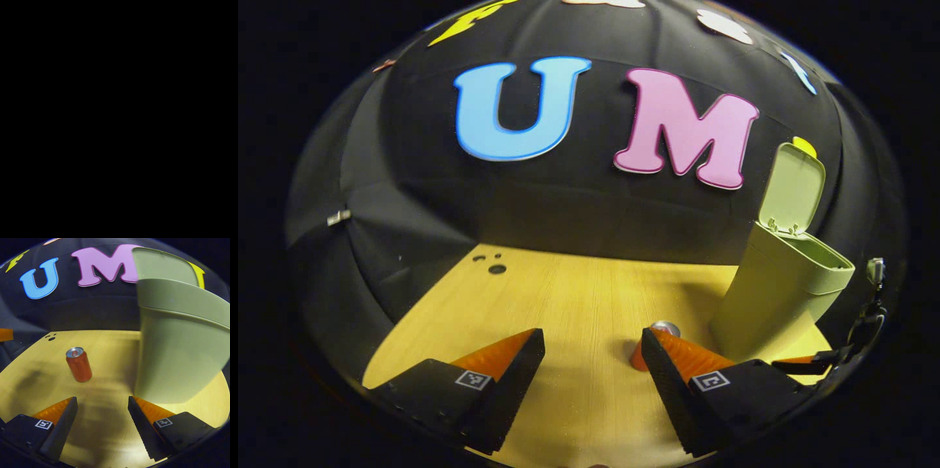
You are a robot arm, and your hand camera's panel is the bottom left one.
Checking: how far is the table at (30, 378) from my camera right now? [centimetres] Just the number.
35.6
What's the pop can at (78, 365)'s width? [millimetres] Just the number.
60
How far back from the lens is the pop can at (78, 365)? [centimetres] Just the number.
28.0
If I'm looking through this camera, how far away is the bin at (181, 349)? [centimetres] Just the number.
10.4
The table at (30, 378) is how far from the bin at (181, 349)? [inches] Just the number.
19.5
